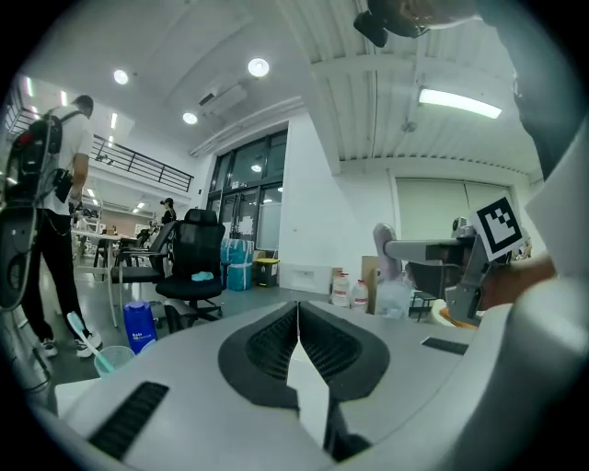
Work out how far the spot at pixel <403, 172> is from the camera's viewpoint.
approximately 6.8 feet
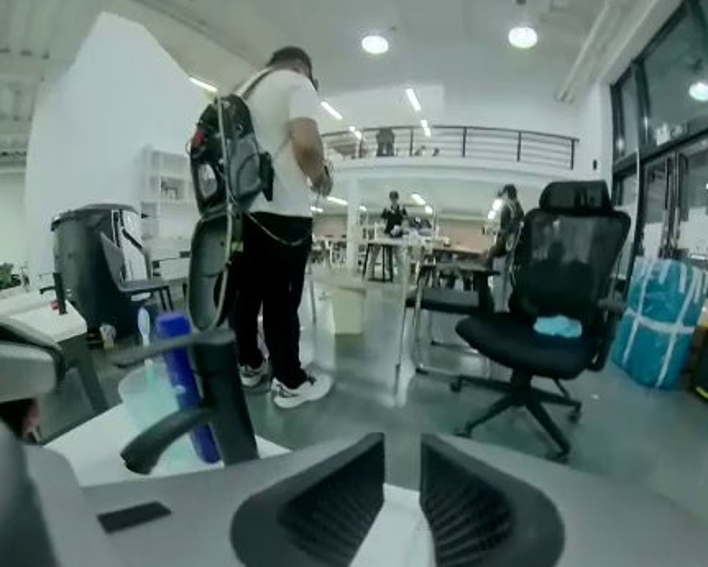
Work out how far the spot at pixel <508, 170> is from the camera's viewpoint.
approximately 13.5 feet
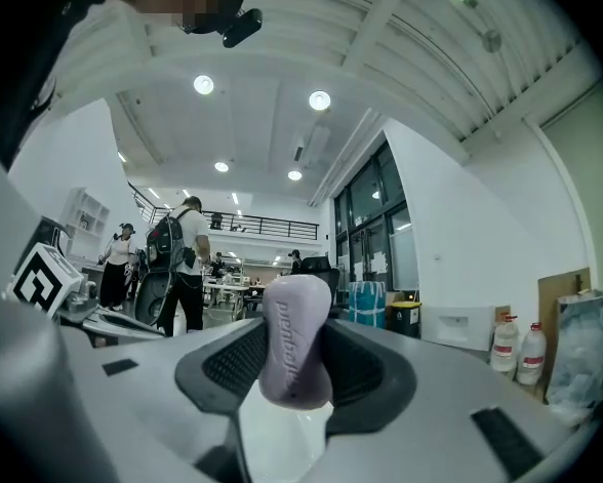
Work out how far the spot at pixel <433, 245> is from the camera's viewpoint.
approximately 6.2 feet
